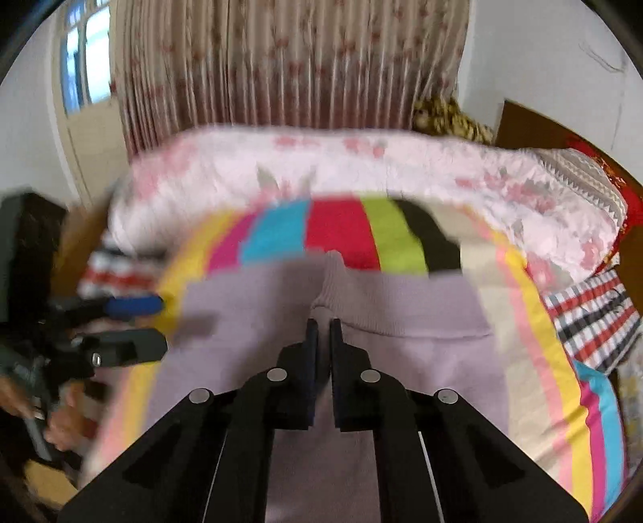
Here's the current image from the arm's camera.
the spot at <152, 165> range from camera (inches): 21
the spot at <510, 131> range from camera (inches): 43
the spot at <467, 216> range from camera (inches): 12
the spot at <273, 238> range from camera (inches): 10
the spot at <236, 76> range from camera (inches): 45
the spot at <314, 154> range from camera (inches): 20
